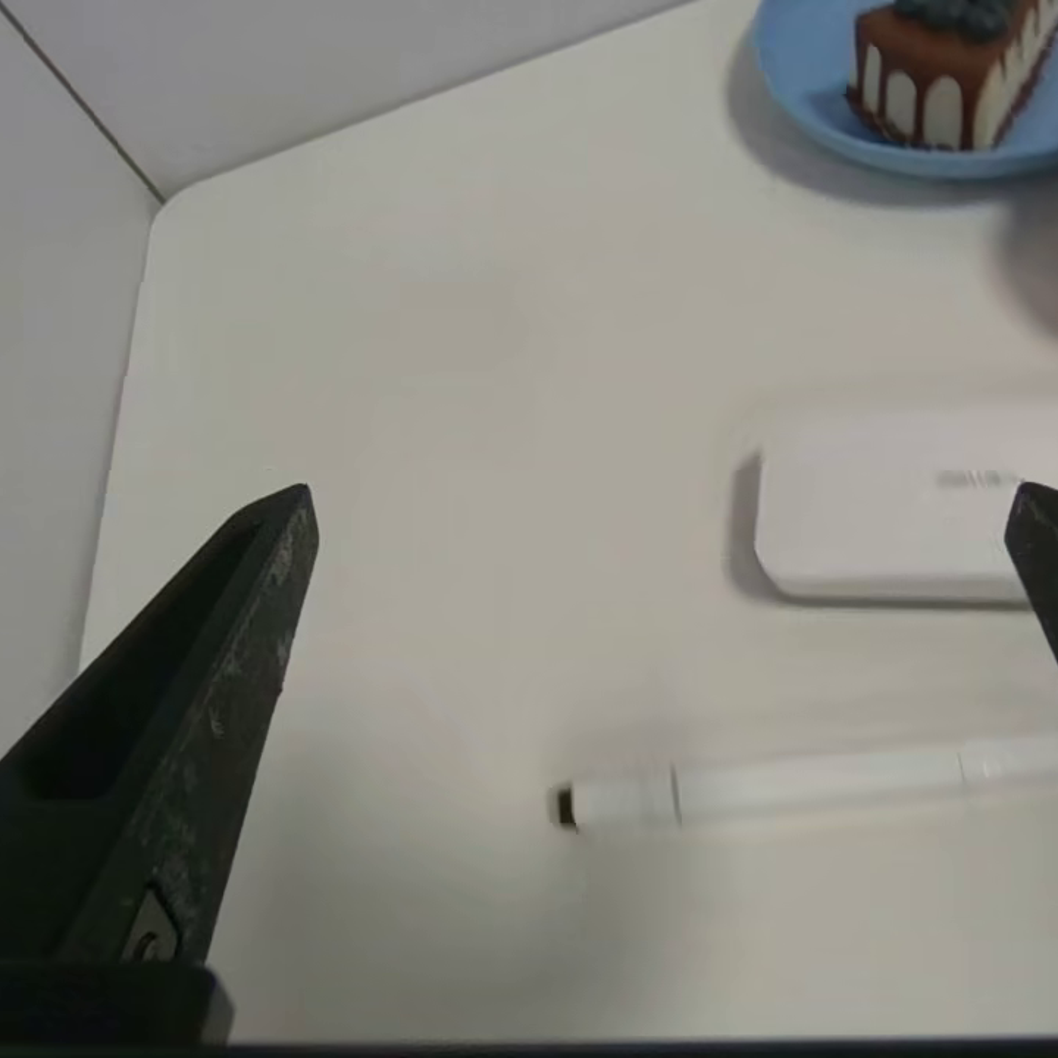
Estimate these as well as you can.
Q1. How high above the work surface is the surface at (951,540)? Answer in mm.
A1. 29 millimetres.

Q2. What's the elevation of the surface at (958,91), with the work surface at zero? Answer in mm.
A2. 37 millimetres.

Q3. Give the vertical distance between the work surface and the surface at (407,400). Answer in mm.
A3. 0 millimetres.

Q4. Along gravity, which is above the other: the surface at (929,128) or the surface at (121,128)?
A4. The surface at (121,128).

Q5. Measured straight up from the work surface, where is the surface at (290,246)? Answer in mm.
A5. 0 millimetres.

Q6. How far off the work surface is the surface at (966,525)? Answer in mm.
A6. 30 millimetres.

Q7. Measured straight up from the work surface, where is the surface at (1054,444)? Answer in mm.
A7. 30 millimetres.

